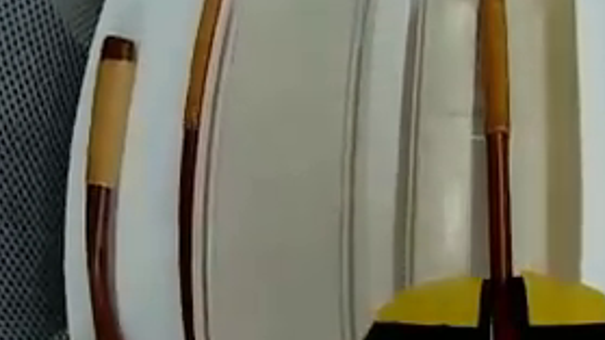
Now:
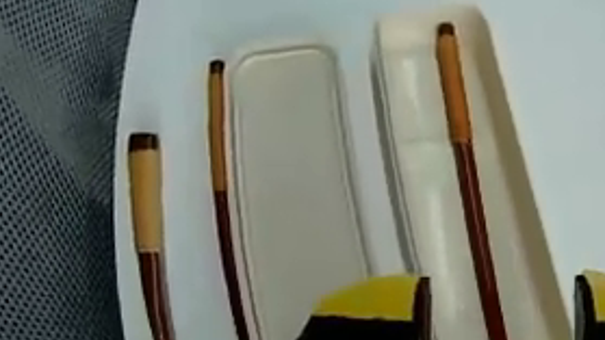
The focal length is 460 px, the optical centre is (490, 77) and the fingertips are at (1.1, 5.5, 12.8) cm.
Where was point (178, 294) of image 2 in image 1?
[125, 236]
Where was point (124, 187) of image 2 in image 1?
[89, 100]
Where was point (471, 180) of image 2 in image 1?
[502, 180]
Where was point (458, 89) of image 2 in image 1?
[501, 64]
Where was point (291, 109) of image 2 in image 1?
[300, 38]
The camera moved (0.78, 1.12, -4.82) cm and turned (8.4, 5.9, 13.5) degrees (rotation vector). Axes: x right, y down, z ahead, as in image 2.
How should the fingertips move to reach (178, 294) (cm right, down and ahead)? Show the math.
Match in image 1: (125, 236)
Lens distortion: too large to triangulate
Estimated depth ≈ 14.2 cm
Right of the camera ≈ -12.9 cm
Down from the camera ≈ 9.0 cm
Offset = (right, down, depth) - fingertips = (-12.9, 9.0, 14.2) - (1.1, 5.5, 12.8) = (-14.0, 3.5, 1.4) cm
Would the fingertips close on that exact spot? no
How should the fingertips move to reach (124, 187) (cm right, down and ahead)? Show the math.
Match in image 1: (89, 100)
Lens distortion: too large to triangulate
Estimated depth ≈ 15.6 cm
Right of the camera ≈ -16.7 cm
Down from the camera ≈ 5.0 cm
Offset = (right, down, depth) - fingertips = (-16.7, 5.0, 15.6) - (1.1, 5.5, 12.8) = (-17.8, -0.5, 2.8) cm
Would the fingertips close on that exact spot? no
